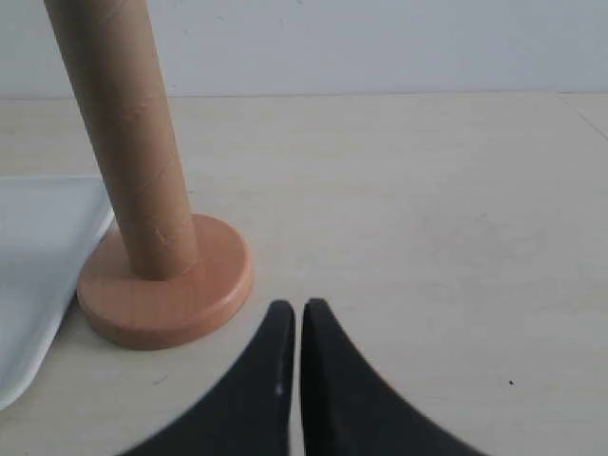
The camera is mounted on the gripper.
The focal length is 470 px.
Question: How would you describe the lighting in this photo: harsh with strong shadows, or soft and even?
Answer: The lighting is soft and fairly even.

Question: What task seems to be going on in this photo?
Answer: Handling objects on a tabletop

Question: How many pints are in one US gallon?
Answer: 8 pints

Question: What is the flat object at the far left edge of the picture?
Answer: It looks like a white tray with rounded corners.

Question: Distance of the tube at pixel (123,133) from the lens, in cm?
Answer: 26.9 centimeters

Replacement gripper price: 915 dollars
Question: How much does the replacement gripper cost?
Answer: 915 dollars

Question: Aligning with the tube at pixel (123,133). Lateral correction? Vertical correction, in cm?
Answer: 10.0 centimeters left; 1.8 centimeters up

